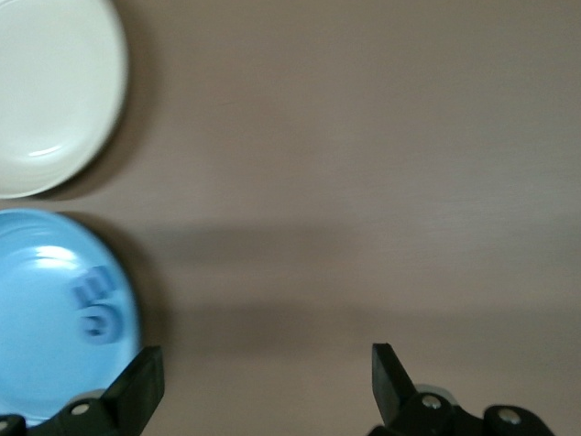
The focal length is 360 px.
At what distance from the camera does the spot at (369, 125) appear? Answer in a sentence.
The spot at (369, 125) sits about 26.1 centimeters away.
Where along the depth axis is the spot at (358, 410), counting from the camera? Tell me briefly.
Around 25.9 centimeters.
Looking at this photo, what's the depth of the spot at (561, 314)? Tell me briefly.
24.2 centimeters or so.
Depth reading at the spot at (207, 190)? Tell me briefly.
Around 27.7 centimeters.
